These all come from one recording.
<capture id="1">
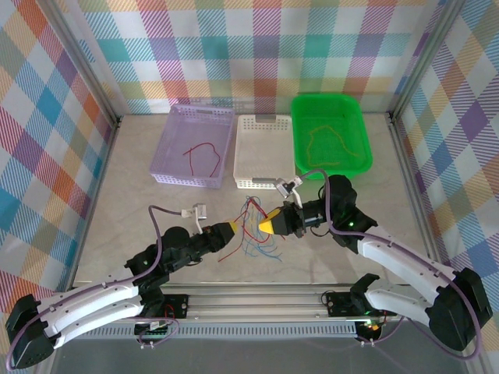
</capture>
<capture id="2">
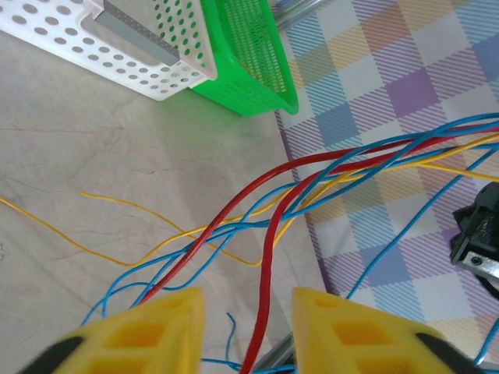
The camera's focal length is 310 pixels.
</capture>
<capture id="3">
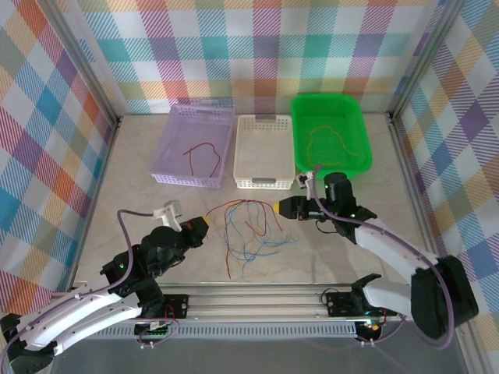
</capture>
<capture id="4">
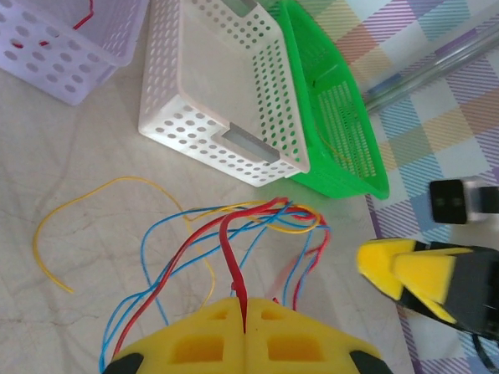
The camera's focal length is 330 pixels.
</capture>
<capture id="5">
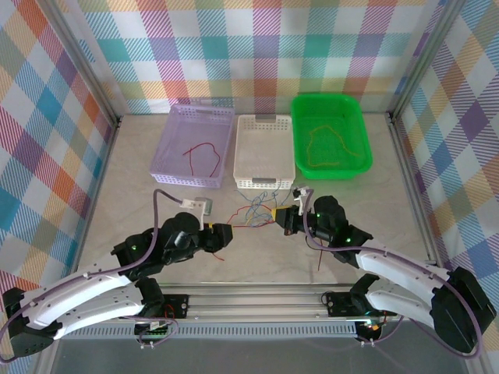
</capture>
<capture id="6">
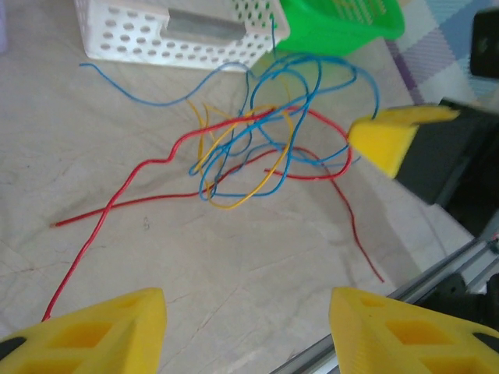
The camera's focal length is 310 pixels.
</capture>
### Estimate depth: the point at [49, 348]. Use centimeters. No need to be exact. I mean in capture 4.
From where the picture was taken, the point at [49, 348] is about 21 centimetres away.

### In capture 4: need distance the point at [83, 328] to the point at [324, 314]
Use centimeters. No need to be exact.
The distance of the point at [83, 328] from the point at [324, 314] is about 34 centimetres.

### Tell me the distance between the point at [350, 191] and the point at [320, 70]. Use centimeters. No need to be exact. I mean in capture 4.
The point at [320, 70] lies at a distance from the point at [350, 191] of about 33 centimetres.

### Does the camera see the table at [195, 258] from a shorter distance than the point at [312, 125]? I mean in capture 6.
Yes.

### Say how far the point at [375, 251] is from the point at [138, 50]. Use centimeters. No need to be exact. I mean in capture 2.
Between the point at [375, 251] and the point at [138, 50], the distance is 64 centimetres.

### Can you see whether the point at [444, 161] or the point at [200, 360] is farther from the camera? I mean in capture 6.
Between the point at [444, 161] and the point at [200, 360], the greater distance from the camera belongs to the point at [200, 360].

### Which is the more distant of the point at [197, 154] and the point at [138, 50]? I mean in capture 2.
Of the point at [197, 154] and the point at [138, 50], the one with the larger depth is the point at [197, 154].

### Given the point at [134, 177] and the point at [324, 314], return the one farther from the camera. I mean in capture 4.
Measured from the camera, the farther of the point at [134, 177] and the point at [324, 314] is the point at [324, 314].

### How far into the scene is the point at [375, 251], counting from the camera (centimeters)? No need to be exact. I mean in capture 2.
Seen from the camera, the point at [375, 251] lies at a depth of 70 centimetres.

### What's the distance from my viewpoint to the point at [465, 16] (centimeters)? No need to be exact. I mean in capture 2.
The distance between the camera and the point at [465, 16] comes out to 64 centimetres.

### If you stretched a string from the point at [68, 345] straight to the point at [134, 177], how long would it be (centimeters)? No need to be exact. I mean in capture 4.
Going straight from the point at [68, 345] to the point at [134, 177] covers 16 centimetres.

